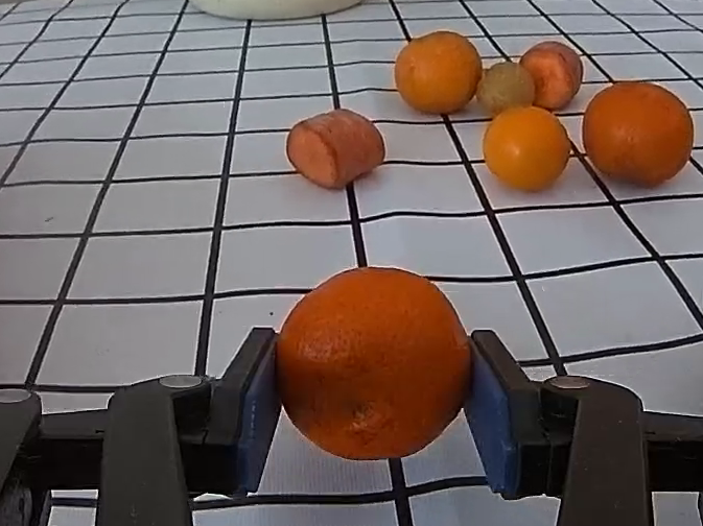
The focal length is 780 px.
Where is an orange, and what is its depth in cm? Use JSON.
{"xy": [373, 361], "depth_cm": 12.9}
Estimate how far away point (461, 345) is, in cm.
13.6
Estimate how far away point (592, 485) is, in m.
0.076
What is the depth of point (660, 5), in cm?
50.9
